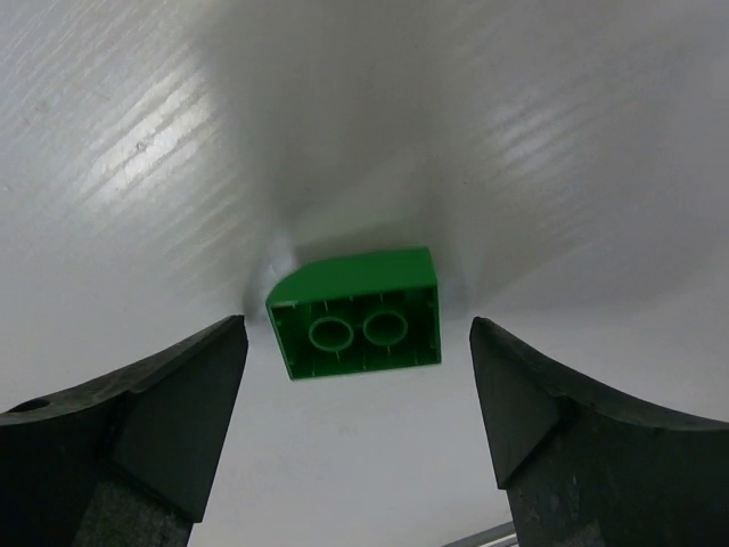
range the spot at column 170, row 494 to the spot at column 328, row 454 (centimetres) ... 11.2
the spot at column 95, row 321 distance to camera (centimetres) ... 15.1
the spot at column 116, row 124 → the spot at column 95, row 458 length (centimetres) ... 8.5
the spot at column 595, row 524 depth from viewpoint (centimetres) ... 6.9
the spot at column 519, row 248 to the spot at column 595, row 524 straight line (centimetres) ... 8.8
